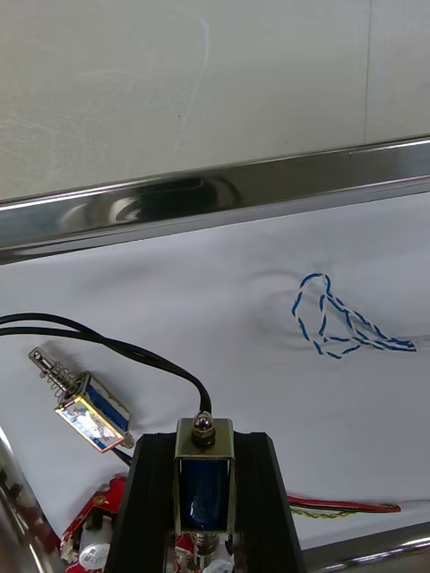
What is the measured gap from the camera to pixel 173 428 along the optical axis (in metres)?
0.165

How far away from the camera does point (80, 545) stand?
161mm

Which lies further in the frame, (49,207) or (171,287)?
(171,287)

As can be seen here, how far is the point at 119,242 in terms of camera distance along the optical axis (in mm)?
131

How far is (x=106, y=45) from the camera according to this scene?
0.358ft

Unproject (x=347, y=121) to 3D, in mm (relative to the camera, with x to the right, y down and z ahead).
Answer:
(51, -57, 127)

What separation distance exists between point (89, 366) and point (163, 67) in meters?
0.116

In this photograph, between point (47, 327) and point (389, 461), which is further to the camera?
point (389, 461)

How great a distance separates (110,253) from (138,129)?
0.045 metres

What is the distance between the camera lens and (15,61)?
0.108 m

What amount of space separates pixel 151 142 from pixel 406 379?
0.160m

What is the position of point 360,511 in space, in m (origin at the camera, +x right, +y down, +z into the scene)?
(0.090, 0.137, 0.204)

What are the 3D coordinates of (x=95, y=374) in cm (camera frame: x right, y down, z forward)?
(-4.7, 4.1, 14.9)

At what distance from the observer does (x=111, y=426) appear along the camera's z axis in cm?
14.2

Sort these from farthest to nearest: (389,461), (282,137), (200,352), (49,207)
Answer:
(389,461)
(200,352)
(282,137)
(49,207)

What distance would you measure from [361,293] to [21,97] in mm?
147

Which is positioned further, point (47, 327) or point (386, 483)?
point (386, 483)

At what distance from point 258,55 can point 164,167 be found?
4.8cm

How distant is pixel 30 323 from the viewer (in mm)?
137

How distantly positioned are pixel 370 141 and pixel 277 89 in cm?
4.1

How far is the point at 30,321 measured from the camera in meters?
0.136

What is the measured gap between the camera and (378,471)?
0.194 m

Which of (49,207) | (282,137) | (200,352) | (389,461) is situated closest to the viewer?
(49,207)
